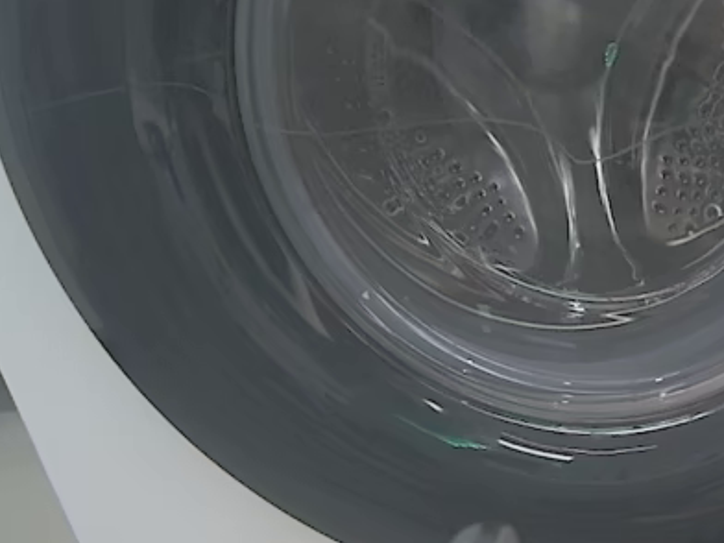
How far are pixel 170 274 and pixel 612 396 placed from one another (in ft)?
0.715

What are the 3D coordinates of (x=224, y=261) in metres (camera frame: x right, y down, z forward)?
(-0.059, -0.002, 0.464)

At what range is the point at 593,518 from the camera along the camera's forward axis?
1.473 feet

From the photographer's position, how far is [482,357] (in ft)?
1.614

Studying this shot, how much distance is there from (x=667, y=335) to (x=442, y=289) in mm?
125

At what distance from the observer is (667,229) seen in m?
0.472

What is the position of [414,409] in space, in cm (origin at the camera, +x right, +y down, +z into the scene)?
(2.5, 7.0, 47.1)

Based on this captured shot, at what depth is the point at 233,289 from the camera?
0.466 meters

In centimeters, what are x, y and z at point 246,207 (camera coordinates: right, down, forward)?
(-5.0, -2.7, 46.8)

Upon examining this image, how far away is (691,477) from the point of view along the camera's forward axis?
43.5 cm

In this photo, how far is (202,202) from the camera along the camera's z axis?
1.509 ft

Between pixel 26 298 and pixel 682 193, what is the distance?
322mm

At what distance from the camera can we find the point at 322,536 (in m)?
0.526

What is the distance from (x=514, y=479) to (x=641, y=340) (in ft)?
0.343

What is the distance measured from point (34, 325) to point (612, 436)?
28.3cm

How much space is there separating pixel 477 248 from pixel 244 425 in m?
0.148

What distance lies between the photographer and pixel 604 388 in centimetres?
47.1

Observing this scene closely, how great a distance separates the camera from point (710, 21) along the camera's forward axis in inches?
16.68
